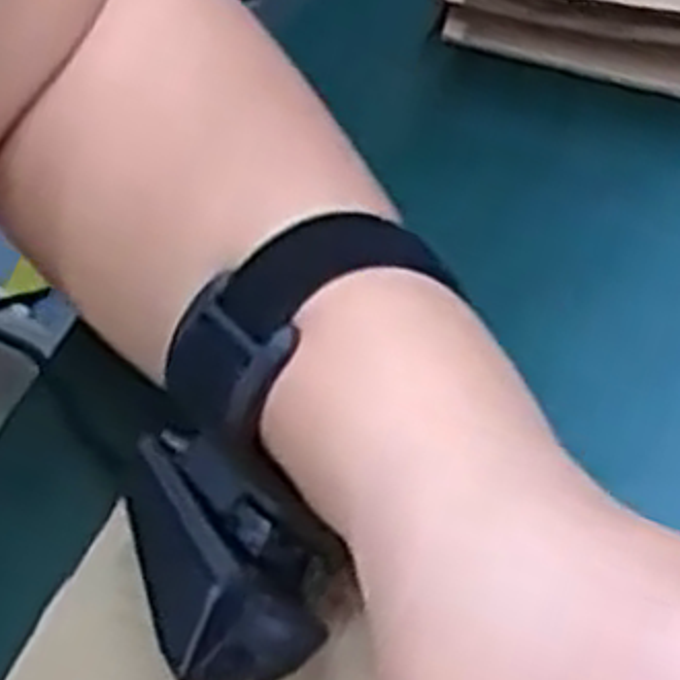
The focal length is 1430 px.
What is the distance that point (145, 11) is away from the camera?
14.63 inches

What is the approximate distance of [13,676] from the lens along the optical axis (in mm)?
380

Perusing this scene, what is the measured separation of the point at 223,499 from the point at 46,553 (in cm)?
8.2

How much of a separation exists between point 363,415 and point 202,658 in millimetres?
74

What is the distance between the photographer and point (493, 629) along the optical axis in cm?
23.9

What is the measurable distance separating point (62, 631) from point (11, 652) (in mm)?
15

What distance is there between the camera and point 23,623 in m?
0.39

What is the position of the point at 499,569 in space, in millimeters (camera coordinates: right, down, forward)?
(27, 38, 244)

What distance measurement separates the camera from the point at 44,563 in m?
0.39

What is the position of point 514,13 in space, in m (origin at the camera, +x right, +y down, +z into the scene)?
(0.057, -0.107, 0.460)

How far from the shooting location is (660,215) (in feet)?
1.42

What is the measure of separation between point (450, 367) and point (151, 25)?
0.443ft

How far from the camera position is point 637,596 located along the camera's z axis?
0.23 m

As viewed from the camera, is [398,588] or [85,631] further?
[85,631]

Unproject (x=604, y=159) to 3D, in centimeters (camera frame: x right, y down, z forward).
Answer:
(8.5, -5.7, 45.0)

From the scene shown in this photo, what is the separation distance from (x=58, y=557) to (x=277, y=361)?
0.11 m

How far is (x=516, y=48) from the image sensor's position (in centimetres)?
46.8

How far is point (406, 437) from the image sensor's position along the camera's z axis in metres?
0.27

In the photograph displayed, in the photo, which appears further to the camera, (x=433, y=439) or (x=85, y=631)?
(x=85, y=631)

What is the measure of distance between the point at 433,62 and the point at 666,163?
0.307ft
